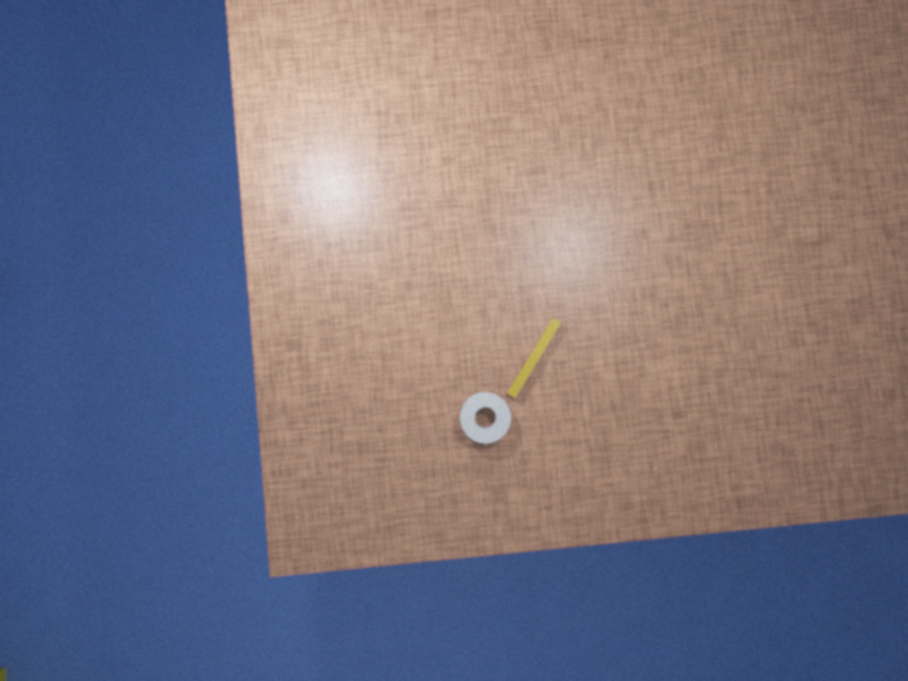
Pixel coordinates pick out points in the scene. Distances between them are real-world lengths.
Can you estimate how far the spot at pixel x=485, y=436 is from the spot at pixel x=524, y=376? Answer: about 4 inches
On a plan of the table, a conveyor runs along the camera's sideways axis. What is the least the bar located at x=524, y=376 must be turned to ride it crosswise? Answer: about 29°
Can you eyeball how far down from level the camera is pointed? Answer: about 87°
